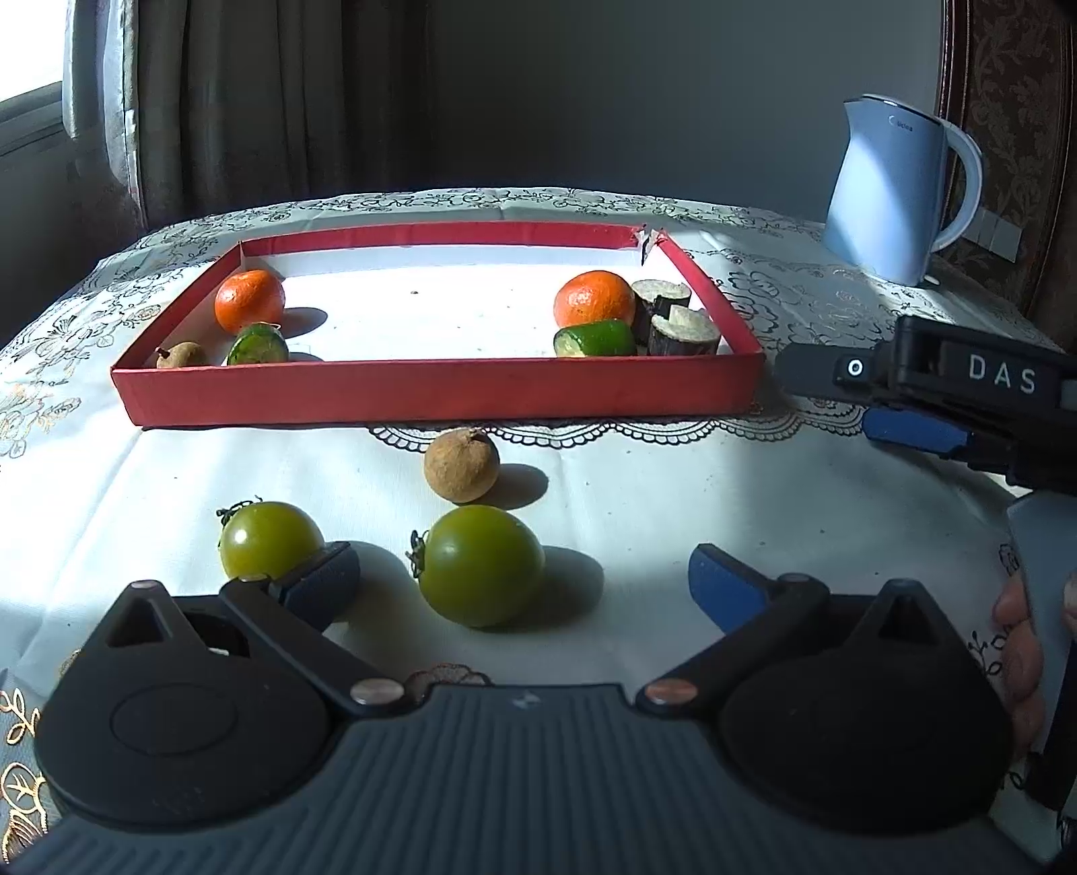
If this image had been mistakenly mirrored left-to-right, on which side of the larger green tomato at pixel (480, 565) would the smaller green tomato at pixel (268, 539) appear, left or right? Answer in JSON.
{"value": "right"}
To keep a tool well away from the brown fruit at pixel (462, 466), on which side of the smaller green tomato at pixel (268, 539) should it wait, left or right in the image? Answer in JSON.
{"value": "left"}
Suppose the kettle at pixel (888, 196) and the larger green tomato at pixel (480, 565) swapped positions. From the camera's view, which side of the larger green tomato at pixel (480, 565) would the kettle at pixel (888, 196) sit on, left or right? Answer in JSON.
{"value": "left"}
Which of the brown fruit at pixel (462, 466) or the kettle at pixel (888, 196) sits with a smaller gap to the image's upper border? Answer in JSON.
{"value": "the kettle"}
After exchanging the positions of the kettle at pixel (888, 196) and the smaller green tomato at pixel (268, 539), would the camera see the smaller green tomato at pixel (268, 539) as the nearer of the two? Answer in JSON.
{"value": "no"}
